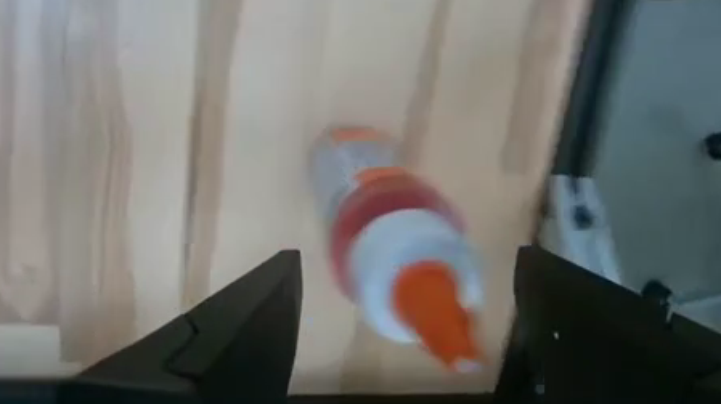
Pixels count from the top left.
* **hand lateral shift for the small orange-capped bottle at (389, 246) (mm; count right as positive):** -6
* **wrist cam up-down from the gripper's centerline to the small orange-capped bottle at (389, 246) (mm; count down as positive):** -4
